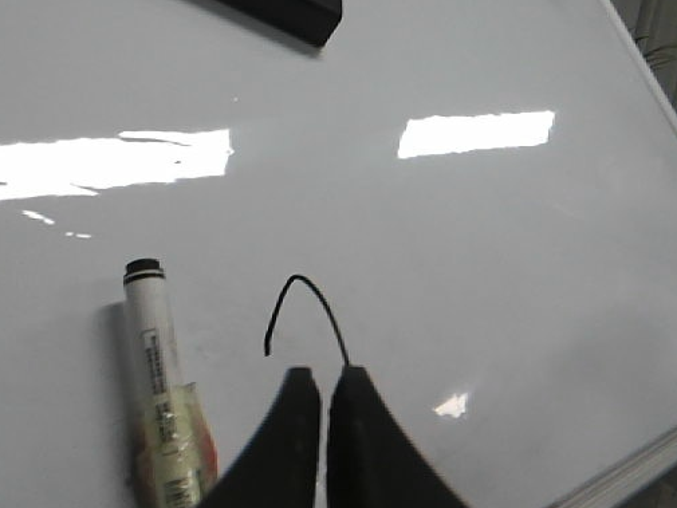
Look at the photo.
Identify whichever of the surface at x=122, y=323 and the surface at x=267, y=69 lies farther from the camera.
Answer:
the surface at x=267, y=69
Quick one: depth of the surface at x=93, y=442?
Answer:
24.4 centimeters
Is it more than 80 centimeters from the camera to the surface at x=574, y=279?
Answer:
no
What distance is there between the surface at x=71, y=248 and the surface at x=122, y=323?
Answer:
3.7 centimeters
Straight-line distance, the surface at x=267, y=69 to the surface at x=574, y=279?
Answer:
24.5 centimeters
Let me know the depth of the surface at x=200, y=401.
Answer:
27.4 centimeters
